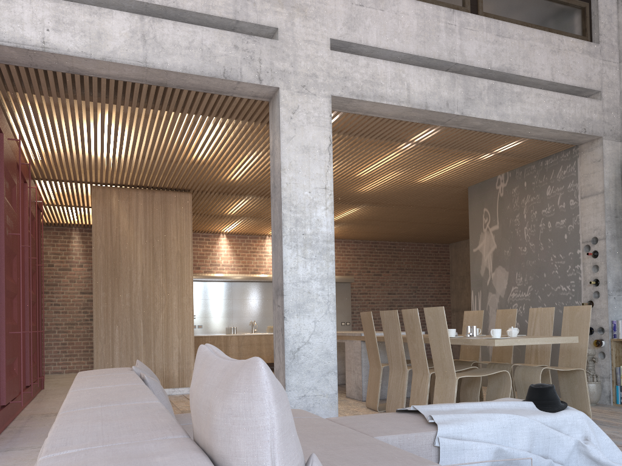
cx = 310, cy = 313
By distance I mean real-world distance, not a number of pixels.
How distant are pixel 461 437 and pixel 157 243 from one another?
6.45 meters

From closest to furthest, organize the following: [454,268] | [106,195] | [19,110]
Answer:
[19,110]
[106,195]
[454,268]

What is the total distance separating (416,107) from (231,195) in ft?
14.2

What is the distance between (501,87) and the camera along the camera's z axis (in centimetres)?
590

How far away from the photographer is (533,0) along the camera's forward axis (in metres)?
6.26

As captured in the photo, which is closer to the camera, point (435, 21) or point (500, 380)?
point (500, 380)

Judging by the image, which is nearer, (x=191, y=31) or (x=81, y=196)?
(x=191, y=31)

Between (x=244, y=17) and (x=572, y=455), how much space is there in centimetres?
448

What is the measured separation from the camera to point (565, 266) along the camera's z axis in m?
6.99

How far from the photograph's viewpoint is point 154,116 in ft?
18.2

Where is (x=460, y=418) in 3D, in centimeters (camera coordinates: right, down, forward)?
(87, 61, 309)

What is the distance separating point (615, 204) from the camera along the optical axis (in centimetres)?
650

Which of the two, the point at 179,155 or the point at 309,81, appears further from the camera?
the point at 179,155

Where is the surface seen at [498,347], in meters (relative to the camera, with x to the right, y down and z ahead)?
(2.32, 0.42, 6.59)

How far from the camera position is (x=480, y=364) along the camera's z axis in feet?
28.1

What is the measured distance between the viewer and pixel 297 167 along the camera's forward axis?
4986 mm

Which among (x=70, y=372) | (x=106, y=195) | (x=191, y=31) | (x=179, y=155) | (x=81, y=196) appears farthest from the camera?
(x=70, y=372)

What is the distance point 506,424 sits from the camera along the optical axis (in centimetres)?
312

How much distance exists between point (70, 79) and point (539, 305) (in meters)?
6.27

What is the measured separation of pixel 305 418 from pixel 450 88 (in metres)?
4.11

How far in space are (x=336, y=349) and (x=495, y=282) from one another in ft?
13.7

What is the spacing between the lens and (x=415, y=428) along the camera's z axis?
302 centimetres

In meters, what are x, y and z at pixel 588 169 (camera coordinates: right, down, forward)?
(3.47, -1.79, 6.64)
